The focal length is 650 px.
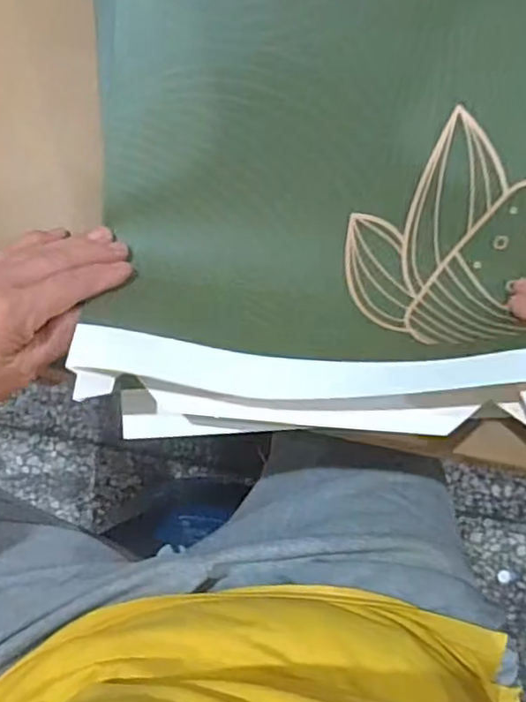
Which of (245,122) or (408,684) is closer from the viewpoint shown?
(408,684)

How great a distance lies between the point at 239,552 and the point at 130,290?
7.55 inches

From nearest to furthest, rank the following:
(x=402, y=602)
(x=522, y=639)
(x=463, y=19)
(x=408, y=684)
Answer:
1. (x=408, y=684)
2. (x=463, y=19)
3. (x=402, y=602)
4. (x=522, y=639)

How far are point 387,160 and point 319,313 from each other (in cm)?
9.8

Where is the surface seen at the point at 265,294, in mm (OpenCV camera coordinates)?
(0, -34, 418)

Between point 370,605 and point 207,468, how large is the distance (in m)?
0.680

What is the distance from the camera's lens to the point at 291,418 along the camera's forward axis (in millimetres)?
413

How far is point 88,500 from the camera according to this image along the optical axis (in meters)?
1.071

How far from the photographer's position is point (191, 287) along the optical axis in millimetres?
412

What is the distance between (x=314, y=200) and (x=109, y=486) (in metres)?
0.792

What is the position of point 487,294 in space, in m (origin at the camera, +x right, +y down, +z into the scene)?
(0.134, -0.032, 0.424)

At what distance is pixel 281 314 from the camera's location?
0.415 meters

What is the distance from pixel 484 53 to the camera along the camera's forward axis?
407 mm

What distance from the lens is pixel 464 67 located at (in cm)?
40.6

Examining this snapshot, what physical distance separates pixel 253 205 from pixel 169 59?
0.096 m

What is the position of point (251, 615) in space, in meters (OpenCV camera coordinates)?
(-0.007, 0.159, 0.378)

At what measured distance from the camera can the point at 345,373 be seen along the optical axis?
0.400 m

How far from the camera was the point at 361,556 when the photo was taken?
0.470 metres

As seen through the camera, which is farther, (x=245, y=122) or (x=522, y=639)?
(x=522, y=639)

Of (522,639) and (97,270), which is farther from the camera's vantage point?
(522,639)

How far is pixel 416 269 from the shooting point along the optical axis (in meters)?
0.429

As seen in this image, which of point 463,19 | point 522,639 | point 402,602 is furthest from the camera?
point 522,639

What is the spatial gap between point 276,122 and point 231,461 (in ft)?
2.447
